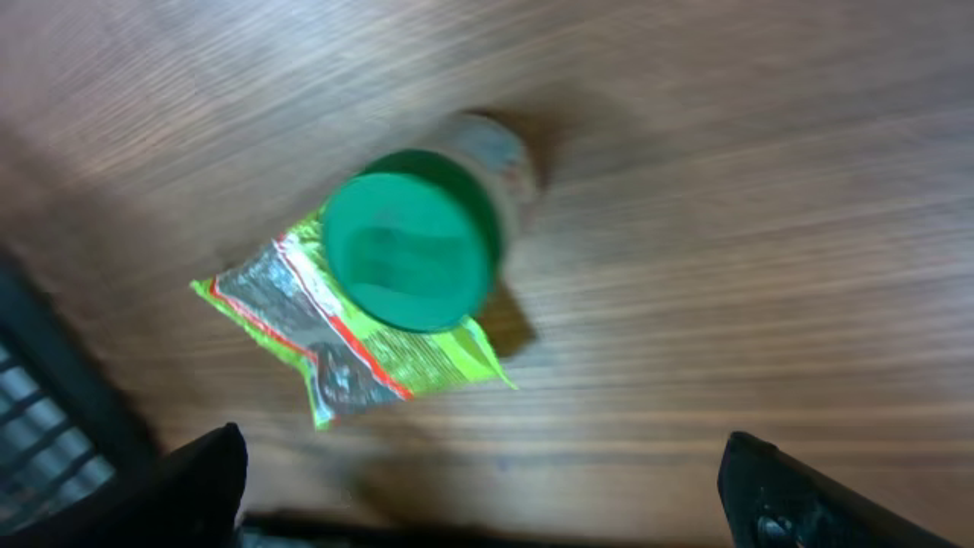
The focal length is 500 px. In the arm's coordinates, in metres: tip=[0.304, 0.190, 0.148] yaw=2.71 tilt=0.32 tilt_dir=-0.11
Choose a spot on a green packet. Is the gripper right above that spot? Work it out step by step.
Green packet: at (367, 364)
Spot straight below the gripper: (588, 179)
Gap right in the image ≈ -0.114 m
Gap up in the image ≈ -0.118 m
Image right, in the arm's axes = (cos(yaw), sin(yaw)) = (cos(2.71), sin(2.71)) = (-0.908, 0.418)
Image up, in the arm's axes = (-sin(yaw), cos(yaw)) = (-0.418, -0.908)
Move = gap right · image right + gap up · image up = -0.114 · (-0.908, 0.418) + (-0.118) · (-0.418, -0.908) = (0.153, 0.059) m
Target = tip + move = (0.304, 0.190) + (0.153, 0.059) = (0.457, 0.249) m
Length of the move = √(0.153² + 0.059²) = 0.164 m
Lined up (within 0.02 m)? 0.164 ≥ 0.02, so no
